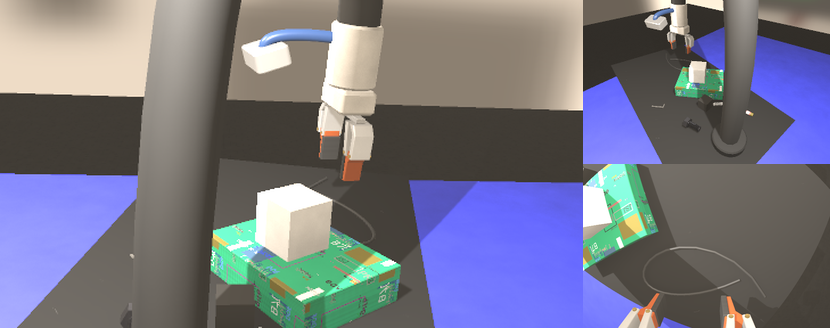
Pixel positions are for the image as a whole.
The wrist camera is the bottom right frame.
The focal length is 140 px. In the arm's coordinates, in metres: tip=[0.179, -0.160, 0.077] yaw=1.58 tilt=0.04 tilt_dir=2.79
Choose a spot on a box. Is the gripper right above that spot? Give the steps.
Box: at (621, 212)
Spot straight below the gripper: (696, 278)
Gap right in the picture ≈ -0.093 m
Gap up in the picture ≈ 0.103 m
Picture right, in the arm's axes = (cos(yaw), sin(yaw)) = (cos(1.58), sin(1.58)) = (-0.009, 1.000)
Picture up, in the arm's axes = (-sin(yaw), cos(yaw)) = (-1.000, -0.009)
Move = gap right × picture right + gap up × picture up = -0.093 × (-0.009, 1.000) + 0.103 × (-1.000, -0.009) = (-0.102, -0.094) m
Goal = tip + move = (0.179, -0.160) + (-0.102, -0.094) = (0.077, -0.254) m
Length of the move = √((-0.102)² + (-0.094)²) = 0.139 m
Lined up (within 0.02 m)? 0.139 ≥ 0.02, so no
